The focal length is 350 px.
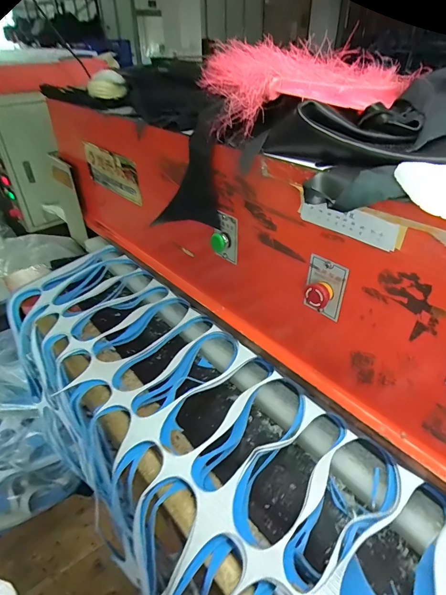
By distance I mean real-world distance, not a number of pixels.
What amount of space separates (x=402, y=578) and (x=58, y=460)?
1.111 m

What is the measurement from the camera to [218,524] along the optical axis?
42.6cm

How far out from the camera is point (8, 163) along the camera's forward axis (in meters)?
1.682

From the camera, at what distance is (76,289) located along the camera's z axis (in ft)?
2.870

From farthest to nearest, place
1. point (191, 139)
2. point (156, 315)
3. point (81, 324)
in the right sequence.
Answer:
point (156, 315), point (81, 324), point (191, 139)

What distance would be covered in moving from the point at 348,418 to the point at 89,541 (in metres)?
1.142

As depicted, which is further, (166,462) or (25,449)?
(25,449)

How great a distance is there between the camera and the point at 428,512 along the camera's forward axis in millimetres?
473

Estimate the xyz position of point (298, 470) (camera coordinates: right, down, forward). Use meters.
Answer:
(0.118, 0.272, 0.551)

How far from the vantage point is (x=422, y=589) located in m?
0.373

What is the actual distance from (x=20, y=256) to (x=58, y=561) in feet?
3.333

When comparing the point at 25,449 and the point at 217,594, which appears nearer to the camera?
the point at 217,594

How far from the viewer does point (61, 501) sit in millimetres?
1283

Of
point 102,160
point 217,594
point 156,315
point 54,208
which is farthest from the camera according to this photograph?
point 54,208

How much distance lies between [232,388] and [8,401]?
0.742 meters

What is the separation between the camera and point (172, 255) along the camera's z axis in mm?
906

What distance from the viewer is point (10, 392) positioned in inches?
38.59

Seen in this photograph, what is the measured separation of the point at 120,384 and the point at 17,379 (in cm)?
53.0

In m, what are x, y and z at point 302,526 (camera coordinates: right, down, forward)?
(0.096, 0.277, 0.422)

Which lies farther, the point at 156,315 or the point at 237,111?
the point at 156,315

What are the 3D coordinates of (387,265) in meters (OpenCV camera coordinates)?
(0.196, -0.038, 0.418)

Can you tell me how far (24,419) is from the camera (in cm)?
112.2
